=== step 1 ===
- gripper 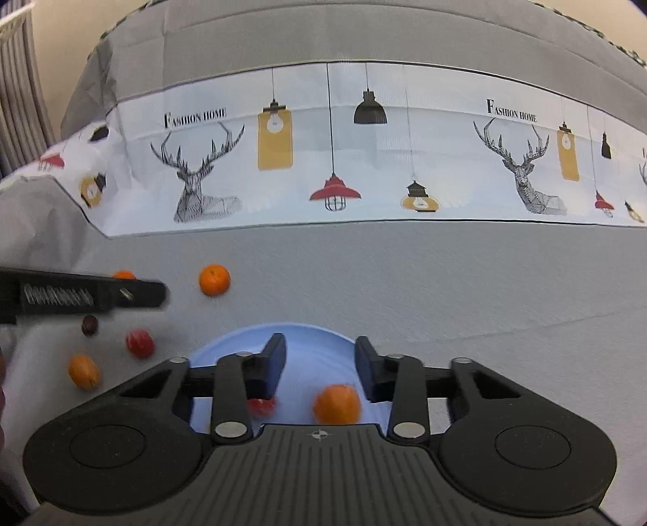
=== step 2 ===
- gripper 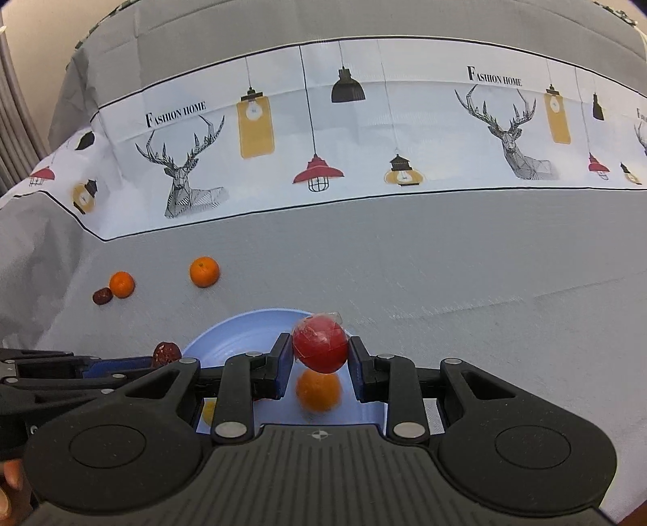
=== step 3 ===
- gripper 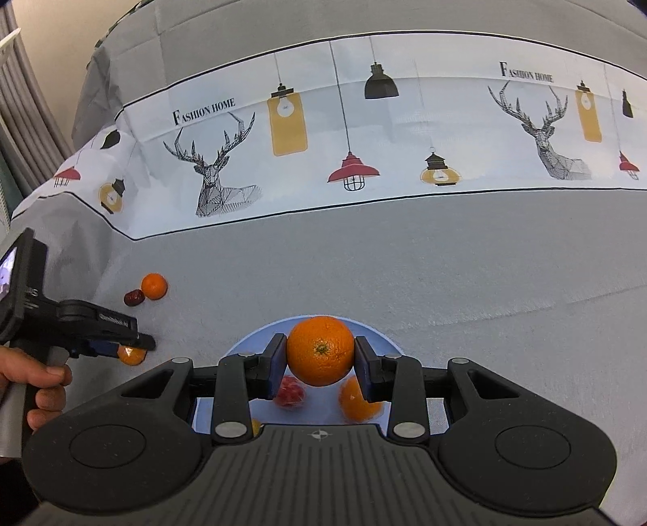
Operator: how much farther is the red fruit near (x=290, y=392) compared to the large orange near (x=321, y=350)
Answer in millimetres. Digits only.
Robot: 112
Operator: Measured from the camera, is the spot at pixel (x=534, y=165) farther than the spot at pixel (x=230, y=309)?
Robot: Yes.
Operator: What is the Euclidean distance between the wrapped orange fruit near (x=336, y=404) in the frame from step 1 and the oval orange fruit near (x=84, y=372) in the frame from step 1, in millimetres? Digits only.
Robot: 257
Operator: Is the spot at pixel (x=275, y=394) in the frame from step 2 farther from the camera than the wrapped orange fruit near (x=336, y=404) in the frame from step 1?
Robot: No.
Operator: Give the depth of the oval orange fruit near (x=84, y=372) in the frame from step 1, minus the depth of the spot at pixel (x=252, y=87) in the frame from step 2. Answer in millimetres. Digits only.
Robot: -232
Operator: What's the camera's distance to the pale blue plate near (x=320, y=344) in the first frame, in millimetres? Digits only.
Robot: 269
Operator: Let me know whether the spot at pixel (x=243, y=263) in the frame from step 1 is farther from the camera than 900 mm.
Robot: No.
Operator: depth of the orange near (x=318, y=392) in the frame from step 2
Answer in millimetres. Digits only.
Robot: 223
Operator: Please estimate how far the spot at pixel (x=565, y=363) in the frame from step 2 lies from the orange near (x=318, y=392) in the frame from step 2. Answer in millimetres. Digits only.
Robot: 248
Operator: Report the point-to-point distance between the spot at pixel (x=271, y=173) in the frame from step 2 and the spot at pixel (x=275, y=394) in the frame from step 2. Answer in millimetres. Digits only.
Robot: 448
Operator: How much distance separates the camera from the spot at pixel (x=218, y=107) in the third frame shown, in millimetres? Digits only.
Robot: 482
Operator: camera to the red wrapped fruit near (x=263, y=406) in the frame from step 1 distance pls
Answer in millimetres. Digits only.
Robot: 216
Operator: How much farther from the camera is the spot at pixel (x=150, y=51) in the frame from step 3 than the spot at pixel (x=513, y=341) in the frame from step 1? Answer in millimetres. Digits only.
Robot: 141
